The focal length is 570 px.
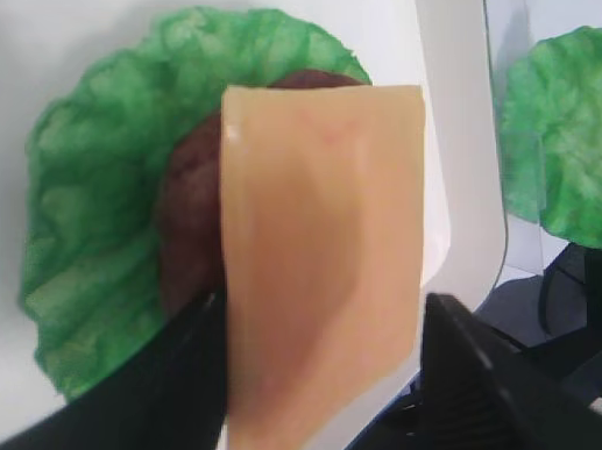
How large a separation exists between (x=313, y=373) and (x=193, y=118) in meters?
0.069

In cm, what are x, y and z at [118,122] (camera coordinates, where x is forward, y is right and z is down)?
(13.1, -4.2, -2.3)

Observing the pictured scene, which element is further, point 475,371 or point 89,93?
point 89,93

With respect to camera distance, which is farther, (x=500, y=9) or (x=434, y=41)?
(x=500, y=9)

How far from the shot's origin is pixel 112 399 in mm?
80

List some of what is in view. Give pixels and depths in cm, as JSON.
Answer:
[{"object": "cheese", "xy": [323, 221], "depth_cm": 13.2}]

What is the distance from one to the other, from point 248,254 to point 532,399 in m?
0.059

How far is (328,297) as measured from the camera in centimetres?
13.8

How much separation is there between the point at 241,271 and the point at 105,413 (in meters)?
0.044

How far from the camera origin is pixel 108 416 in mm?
76

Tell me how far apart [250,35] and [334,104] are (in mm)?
33

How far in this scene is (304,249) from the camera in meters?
0.129

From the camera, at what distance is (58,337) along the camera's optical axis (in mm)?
137

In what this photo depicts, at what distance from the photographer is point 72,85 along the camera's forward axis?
0.143m

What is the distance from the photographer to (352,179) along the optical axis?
137 millimetres

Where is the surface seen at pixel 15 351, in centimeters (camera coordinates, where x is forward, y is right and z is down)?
(15.6, -7.4, 3.3)

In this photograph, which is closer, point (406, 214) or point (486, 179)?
point (406, 214)

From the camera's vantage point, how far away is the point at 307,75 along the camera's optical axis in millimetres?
144
